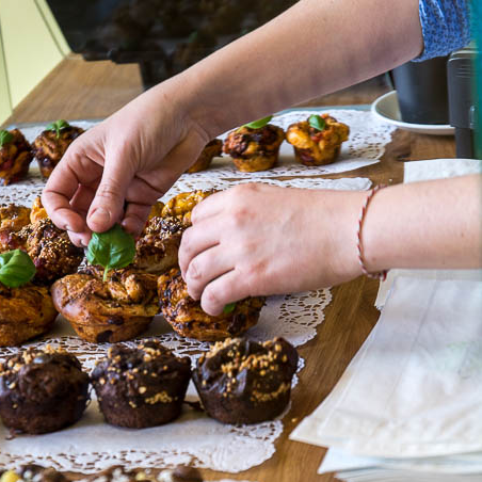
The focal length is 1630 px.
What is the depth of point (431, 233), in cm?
101.4
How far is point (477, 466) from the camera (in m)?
0.940
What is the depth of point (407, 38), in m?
1.230
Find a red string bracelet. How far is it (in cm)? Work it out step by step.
Position in the image: (358, 235)
Opposite edges: (368, 191), (368, 276)
Size in pixels = 276 - 191 = 85 px
True size ≈ 5.7 cm
Depth = focal length × true size / size in pixels = 1630 × 5.7 / 85 = 109.3 cm
